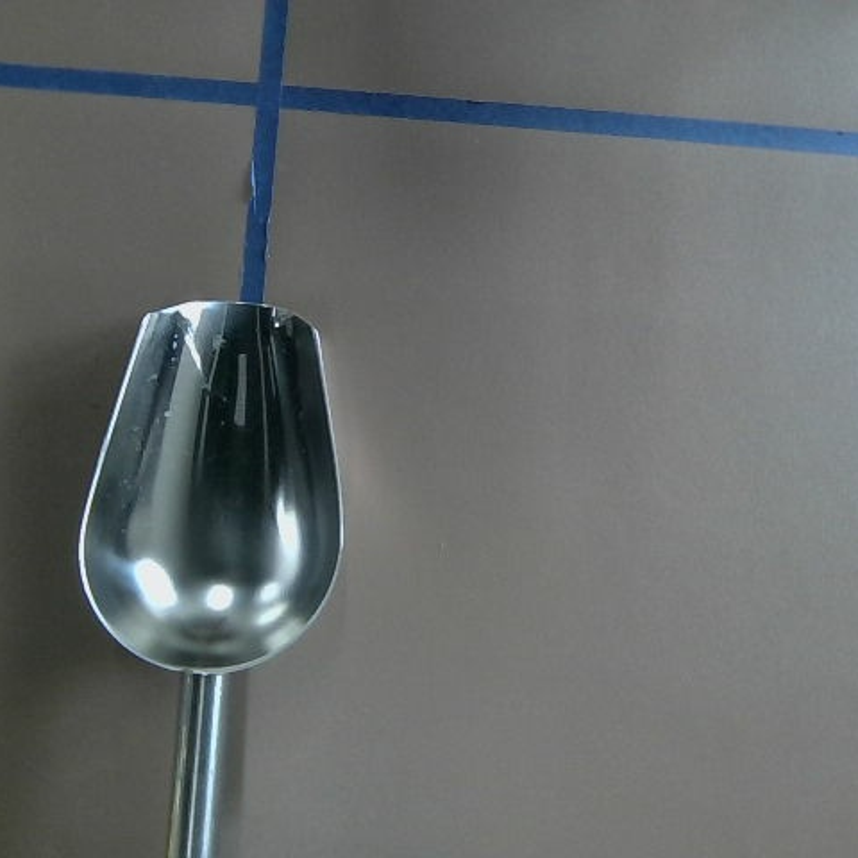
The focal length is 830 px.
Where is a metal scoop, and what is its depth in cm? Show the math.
Position in the image: (211, 517)
Opposite edges: (82, 547), (321, 606)
Span in the image = √((321 − 82)² + (606 − 547)²) = 246 px
True span ≈ 9.3 cm
Distance from the camera = focal length × true span / span in the image = 830 × 9.3 / 246 = 31.4 cm
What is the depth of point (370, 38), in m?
0.359
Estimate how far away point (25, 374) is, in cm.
35.4
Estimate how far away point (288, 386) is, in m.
0.339
